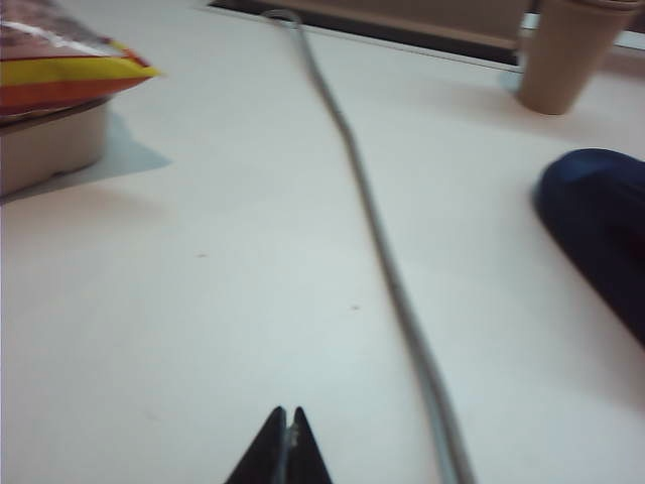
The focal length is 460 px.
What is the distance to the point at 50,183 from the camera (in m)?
0.29

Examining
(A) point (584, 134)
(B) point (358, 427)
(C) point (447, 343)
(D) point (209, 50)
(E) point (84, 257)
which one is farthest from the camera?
(D) point (209, 50)

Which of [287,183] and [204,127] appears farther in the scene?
[204,127]

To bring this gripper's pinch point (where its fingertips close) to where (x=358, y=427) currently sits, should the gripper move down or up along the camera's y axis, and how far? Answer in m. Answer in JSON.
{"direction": "down", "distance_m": 0.041}

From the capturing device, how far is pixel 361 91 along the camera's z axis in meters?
0.42

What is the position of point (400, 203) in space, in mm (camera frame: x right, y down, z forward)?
(48, -25, 306)

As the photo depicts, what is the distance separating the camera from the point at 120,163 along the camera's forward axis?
313 millimetres

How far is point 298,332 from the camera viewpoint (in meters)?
0.23

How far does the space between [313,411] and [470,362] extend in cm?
7.9

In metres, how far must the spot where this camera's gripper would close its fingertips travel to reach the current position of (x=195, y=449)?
0.11

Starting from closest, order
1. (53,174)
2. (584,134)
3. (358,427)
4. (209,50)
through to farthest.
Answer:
(358,427), (53,174), (584,134), (209,50)

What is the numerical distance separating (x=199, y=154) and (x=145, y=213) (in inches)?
2.73

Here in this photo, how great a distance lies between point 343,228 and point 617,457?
176 millimetres

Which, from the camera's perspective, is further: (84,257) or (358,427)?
(84,257)

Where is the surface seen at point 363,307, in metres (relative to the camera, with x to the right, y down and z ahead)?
(0.018, 0.035, 0.240)

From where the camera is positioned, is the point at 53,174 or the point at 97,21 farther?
the point at 97,21

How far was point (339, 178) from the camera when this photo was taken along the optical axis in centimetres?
32.2

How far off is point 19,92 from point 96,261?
0.301 ft

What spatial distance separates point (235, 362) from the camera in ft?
0.69

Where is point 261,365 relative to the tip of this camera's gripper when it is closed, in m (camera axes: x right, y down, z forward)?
(-0.022, 0.020, 0.115)

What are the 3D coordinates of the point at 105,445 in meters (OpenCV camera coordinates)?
(-0.087, 0.080, 0.179)

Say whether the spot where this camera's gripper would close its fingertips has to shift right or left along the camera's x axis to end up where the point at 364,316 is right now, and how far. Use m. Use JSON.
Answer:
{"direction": "right", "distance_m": 0.027}

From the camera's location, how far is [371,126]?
0.38 m

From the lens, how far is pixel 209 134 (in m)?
0.35

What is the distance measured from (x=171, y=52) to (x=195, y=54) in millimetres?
22

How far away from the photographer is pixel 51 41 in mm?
229

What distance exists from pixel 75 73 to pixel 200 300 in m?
0.13
